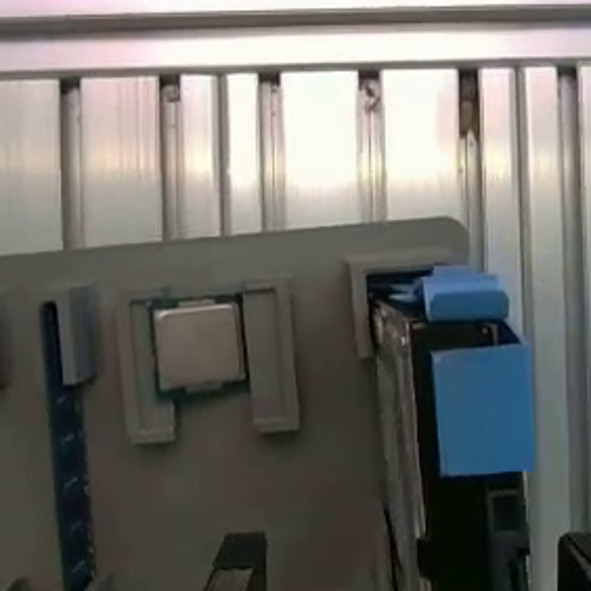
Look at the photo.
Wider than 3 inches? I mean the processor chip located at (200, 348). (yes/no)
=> No
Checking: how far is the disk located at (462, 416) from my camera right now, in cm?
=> 17.2 centimeters
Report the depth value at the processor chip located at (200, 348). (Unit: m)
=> 0.313 meters
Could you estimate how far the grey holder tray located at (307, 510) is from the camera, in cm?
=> 32.1 centimeters
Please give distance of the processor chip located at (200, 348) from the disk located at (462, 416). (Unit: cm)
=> 16.2 centimeters
